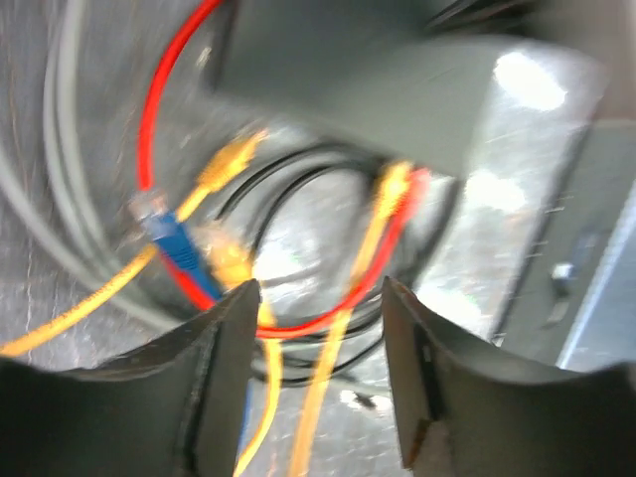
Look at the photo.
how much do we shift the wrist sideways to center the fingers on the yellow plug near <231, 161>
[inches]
Left: 1.8 inches.
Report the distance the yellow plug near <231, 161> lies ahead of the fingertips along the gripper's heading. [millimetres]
About 79 millimetres.
